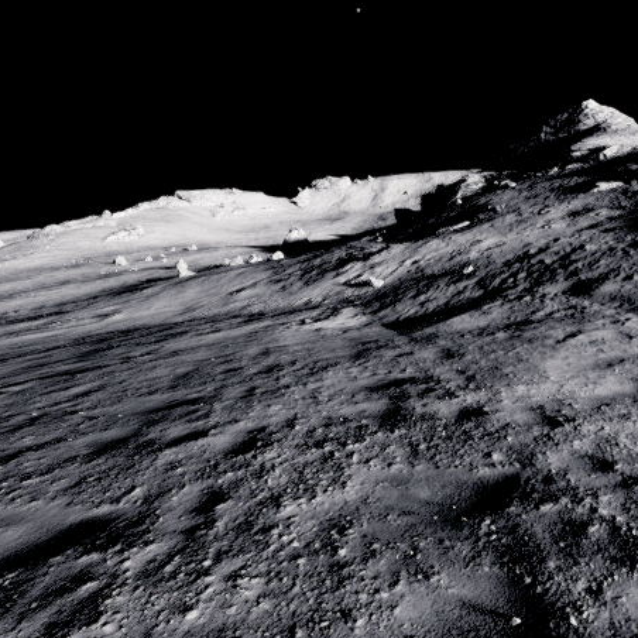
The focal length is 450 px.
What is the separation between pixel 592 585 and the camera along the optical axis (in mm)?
3230

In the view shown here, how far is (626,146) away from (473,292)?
136ft

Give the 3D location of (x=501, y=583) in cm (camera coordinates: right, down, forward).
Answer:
(129, 186, 332)

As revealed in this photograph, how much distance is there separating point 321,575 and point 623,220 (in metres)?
28.3

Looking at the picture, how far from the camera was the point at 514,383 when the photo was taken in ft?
26.2

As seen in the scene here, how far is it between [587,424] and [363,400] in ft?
10.6

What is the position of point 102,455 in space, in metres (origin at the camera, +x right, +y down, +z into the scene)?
(-3.03, 1.89, 6.36)

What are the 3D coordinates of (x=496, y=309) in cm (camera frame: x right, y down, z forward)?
(570, -33, 1468)

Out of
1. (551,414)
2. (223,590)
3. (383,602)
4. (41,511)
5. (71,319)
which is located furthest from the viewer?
(71,319)

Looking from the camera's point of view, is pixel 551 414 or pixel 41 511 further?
pixel 551 414

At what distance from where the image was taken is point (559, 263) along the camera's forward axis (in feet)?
62.5

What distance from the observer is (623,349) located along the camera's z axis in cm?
952

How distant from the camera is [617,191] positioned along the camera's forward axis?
33.9 m

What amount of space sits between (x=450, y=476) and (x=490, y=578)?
1.59m

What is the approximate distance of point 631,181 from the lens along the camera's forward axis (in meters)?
34.9

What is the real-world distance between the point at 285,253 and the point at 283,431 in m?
70.7

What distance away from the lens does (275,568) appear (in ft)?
12.2

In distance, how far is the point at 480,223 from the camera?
3501 cm

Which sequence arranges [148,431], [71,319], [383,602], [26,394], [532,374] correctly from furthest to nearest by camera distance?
[71,319] > [26,394] > [532,374] > [148,431] > [383,602]

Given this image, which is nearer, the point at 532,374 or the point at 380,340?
the point at 532,374

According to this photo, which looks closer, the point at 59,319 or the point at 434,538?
the point at 434,538

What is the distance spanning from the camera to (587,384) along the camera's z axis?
7.74 m

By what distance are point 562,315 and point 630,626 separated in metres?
11.8
